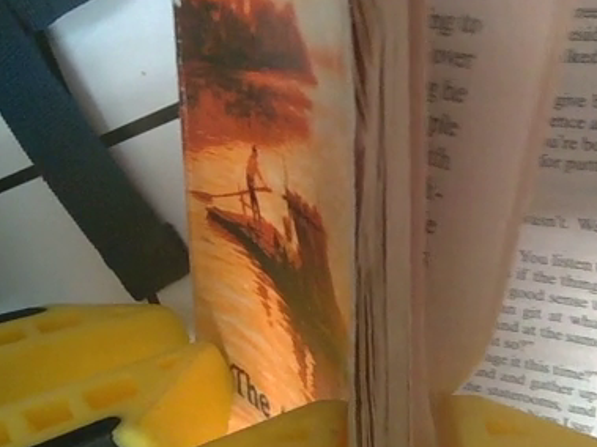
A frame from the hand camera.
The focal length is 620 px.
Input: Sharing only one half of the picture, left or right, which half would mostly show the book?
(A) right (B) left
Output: A
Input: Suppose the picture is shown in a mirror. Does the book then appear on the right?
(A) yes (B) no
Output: B
